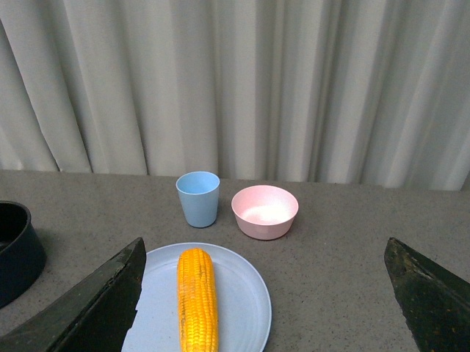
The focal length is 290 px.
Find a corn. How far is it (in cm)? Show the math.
Pixel: (198, 317)
Edge pixels: (178, 301), (216, 299)
Apparent size = sqrt((216 - 178)**2 + (301 - 299)**2) = 38 px
True size ~ 4.6 cm
Depth = focal length * true size / apparent size = 290 * 4.6 / 38 = 35.1 cm
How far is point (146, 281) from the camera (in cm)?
42.3
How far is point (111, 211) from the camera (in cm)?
58.6
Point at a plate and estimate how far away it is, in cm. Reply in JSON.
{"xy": [244, 301], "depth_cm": 39.0}
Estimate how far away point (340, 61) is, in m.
0.580
